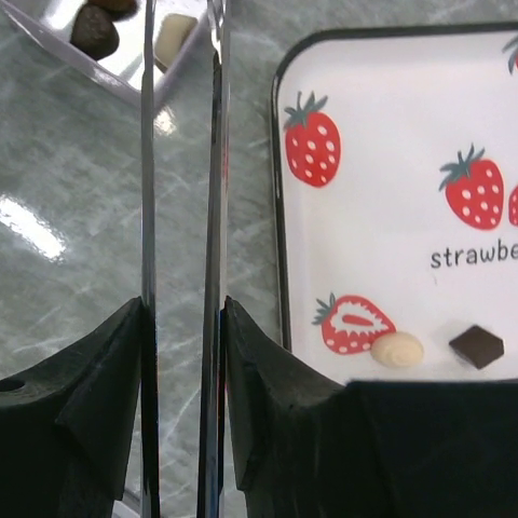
Judging by eye, the chocolate @ (476, 344) is 31.8 centimeters from the camera.
Measured across, the chocolate @ (476, 344) comes to 2.9 centimeters.
The distance separating the strawberry-printed tray @ (404, 126) and the chocolate @ (476, 344) is roughly 17.3 centimeters.
